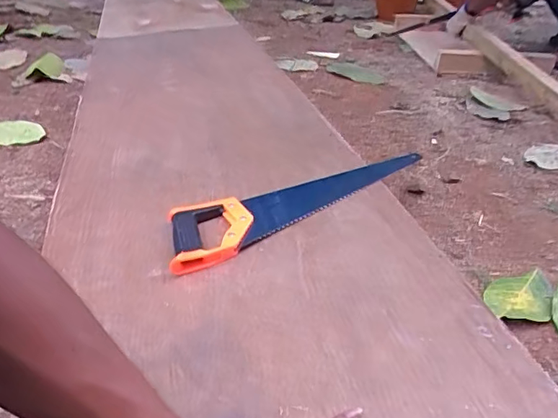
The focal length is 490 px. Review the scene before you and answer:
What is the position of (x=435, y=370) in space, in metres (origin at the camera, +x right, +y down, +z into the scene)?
(0.148, 0.153, 0.462)

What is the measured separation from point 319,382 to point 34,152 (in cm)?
88.5

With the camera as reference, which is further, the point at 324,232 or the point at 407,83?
the point at 407,83

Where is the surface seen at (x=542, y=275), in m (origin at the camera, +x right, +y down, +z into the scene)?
(0.382, 0.097, 0.706)

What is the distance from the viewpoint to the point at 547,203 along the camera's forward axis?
35.50 inches

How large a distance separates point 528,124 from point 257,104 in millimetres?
679

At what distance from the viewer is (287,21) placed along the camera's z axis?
82.42 inches

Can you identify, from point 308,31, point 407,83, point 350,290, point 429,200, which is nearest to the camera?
point 350,290

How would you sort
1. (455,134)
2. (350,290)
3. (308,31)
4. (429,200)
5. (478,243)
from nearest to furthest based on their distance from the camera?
1. (350,290)
2. (478,243)
3. (429,200)
4. (455,134)
5. (308,31)

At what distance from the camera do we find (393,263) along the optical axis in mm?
591

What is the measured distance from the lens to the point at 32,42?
182.1 centimetres

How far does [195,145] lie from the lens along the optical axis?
0.913m

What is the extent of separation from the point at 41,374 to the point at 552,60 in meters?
1.791

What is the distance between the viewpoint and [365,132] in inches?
46.11

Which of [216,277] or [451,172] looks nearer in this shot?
[216,277]

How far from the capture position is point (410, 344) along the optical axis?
490 mm

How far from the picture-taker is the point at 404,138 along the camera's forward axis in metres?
1.099

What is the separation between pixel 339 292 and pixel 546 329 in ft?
0.950

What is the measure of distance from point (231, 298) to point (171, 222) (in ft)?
0.543

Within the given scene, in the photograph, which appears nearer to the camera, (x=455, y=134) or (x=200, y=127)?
(x=200, y=127)

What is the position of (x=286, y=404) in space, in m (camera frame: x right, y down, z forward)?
(0.007, 0.179, 0.446)

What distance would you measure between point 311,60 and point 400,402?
1.299m

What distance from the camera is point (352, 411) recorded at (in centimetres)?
42.9
